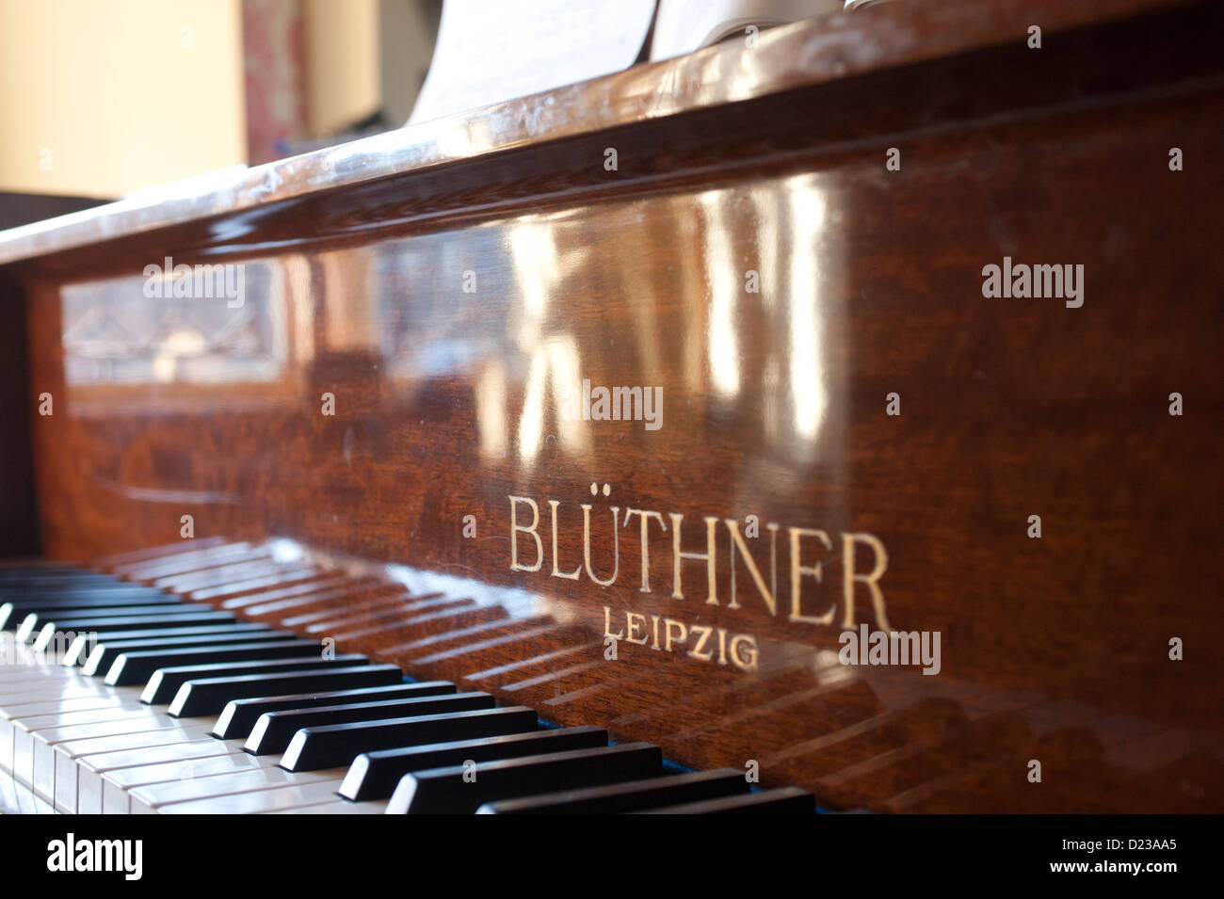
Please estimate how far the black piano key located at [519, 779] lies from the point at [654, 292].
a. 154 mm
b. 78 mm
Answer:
a
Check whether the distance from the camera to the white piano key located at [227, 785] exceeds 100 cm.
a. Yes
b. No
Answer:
b
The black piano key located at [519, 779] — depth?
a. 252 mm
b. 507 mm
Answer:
b
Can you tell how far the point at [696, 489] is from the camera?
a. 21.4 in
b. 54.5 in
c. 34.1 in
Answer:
a
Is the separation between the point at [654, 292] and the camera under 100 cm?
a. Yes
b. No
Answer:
a
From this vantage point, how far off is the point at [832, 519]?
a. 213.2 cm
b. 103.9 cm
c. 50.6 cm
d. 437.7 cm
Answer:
c
